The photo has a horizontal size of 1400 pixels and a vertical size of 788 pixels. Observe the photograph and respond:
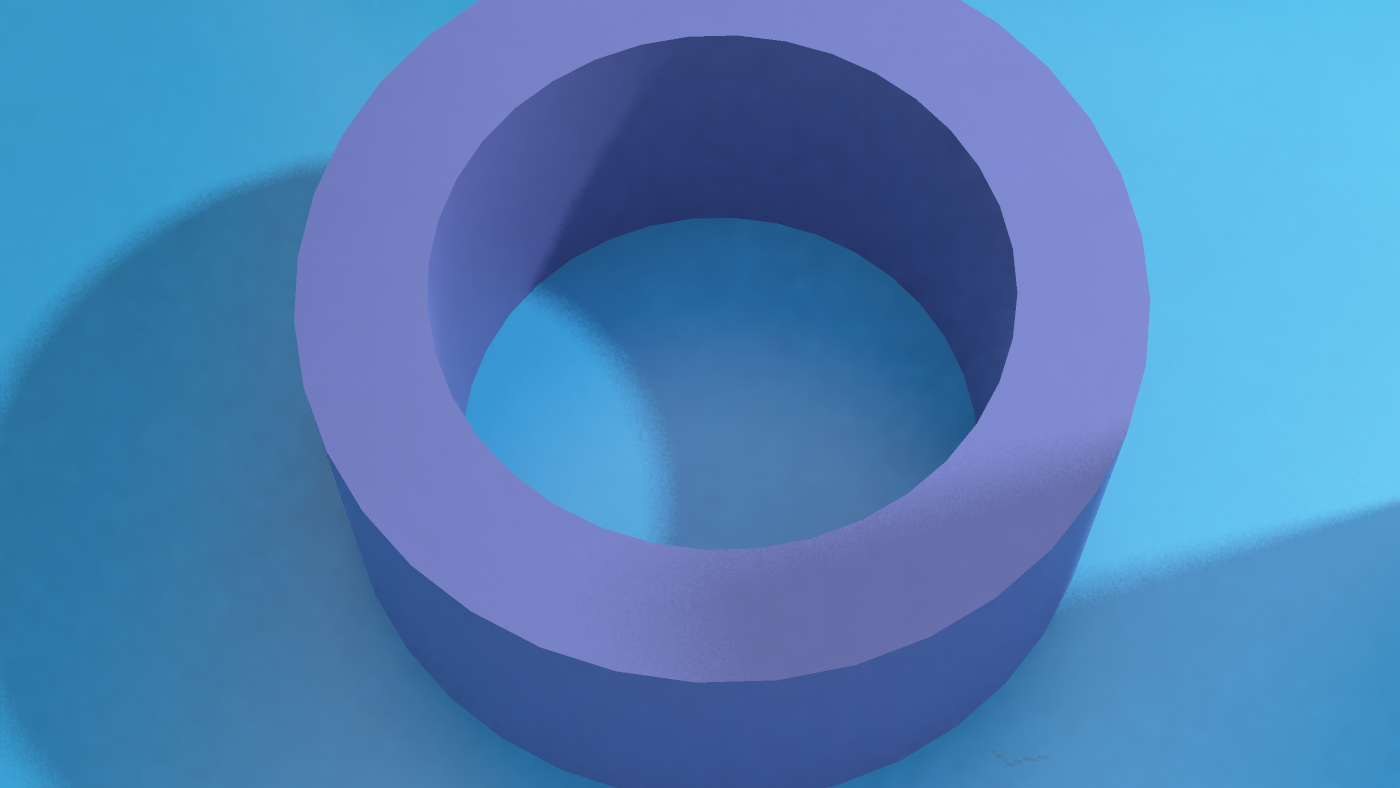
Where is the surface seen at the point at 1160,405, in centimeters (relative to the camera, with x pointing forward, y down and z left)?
(34.5, 0.2, -6.8)

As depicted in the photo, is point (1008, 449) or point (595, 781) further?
point (595, 781)

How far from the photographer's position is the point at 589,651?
0.277m

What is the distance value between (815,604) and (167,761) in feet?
0.327

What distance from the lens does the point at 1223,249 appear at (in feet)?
1.170

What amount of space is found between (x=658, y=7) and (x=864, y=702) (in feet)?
0.326

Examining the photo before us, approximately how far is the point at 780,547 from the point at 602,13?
83mm

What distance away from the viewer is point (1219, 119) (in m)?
0.367

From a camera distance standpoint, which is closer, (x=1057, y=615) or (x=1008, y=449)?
(x=1008, y=449)

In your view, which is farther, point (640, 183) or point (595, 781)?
point (640, 183)

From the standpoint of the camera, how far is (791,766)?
1.006 feet

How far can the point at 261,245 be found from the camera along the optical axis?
35.7 cm

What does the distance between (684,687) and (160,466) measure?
0.338 ft

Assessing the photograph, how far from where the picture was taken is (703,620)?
27.8 cm

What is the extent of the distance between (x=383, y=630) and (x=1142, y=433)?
0.114m

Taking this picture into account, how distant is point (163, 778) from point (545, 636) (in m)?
0.073

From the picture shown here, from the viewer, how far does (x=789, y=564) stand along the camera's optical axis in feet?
0.924

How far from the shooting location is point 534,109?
0.315 m

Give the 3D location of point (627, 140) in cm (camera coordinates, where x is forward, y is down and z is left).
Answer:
(33.5, -3.7, 1.0)

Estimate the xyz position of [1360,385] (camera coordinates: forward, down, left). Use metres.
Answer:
(0.346, -0.001, -0.098)

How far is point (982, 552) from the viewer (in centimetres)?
28.2

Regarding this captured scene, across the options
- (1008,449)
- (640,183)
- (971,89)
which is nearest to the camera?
(1008,449)

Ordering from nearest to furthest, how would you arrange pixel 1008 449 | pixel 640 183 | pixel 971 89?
pixel 1008 449 < pixel 971 89 < pixel 640 183
